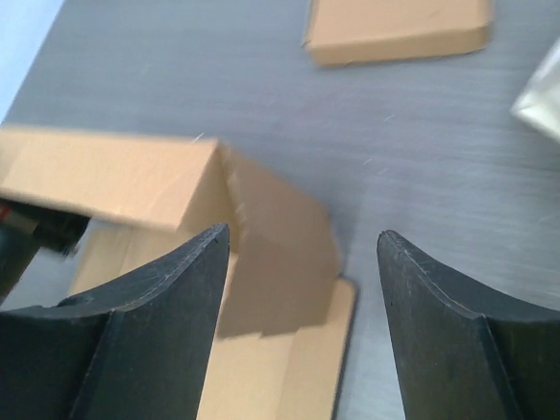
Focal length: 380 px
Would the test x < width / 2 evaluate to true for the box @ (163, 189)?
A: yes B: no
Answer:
A: yes
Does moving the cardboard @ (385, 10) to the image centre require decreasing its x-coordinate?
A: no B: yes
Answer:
B: yes
